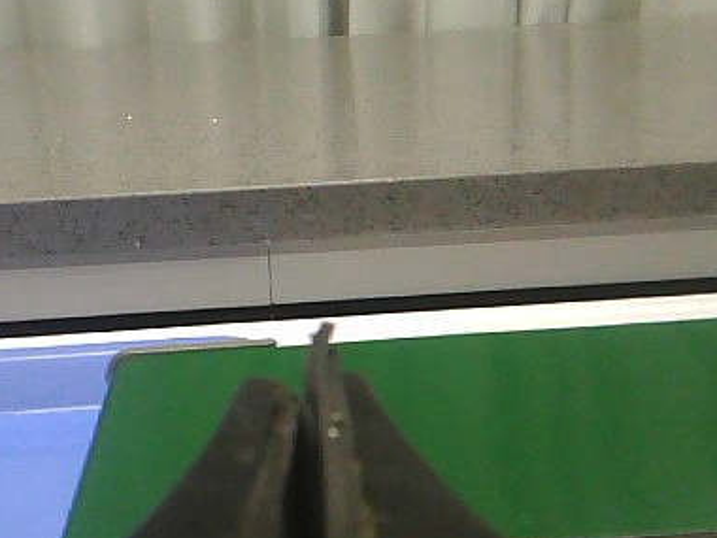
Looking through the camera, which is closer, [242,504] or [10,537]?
[242,504]

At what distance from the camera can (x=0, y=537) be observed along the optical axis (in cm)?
42.5

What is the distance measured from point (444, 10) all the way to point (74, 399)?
2.761 ft

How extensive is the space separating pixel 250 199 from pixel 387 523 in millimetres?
521

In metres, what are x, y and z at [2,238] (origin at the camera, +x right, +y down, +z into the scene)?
(-0.230, -0.019, 0.587)

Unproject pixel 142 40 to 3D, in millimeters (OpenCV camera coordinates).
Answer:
(-287, -303, 1202)

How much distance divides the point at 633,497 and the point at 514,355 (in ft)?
0.34

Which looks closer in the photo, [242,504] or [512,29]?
[242,504]

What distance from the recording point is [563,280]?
2.092 feet

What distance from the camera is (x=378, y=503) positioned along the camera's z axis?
8.5cm

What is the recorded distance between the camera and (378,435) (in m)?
0.10

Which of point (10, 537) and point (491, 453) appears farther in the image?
point (10, 537)

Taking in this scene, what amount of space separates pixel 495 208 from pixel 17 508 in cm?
34.0

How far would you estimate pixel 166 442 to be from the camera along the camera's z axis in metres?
0.38

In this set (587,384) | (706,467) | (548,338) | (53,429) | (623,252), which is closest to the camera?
(706,467)

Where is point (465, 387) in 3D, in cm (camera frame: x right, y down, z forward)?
(4.6, 5.1, 40.5)

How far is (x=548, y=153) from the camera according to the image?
2.073 feet

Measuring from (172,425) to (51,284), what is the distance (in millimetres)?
259

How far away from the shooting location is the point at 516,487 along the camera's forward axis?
342 millimetres

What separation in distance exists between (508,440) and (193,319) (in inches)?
12.38

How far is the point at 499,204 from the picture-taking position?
23.97 inches

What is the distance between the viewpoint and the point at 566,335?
44.7 cm

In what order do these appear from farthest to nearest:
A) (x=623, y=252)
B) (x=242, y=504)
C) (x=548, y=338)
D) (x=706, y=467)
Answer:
(x=623, y=252), (x=548, y=338), (x=706, y=467), (x=242, y=504)
